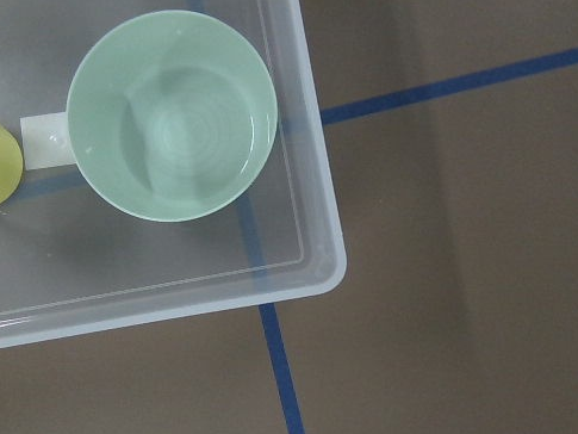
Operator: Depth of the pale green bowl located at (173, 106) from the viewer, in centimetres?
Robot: 34.9 cm, roughly.
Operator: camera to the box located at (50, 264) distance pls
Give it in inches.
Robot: Depth: 13.8 in.
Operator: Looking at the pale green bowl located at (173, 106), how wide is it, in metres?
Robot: My estimate is 0.120 m.
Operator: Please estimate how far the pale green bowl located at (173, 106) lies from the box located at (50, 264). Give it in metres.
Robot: That's roughly 0.126 m.
